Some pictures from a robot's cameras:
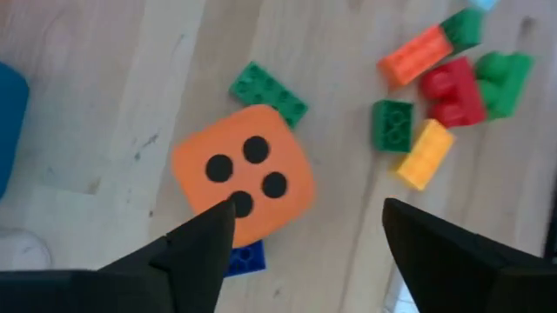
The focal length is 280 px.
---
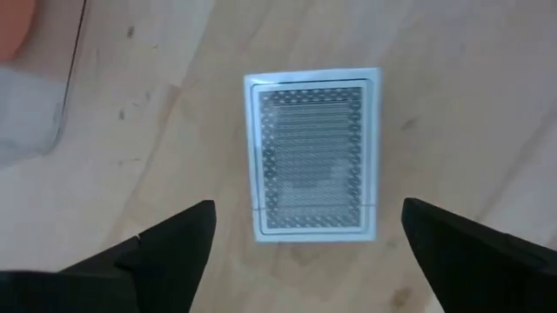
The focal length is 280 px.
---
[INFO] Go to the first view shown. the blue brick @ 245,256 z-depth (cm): 23.6
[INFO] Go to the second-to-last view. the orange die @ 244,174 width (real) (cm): 7.9
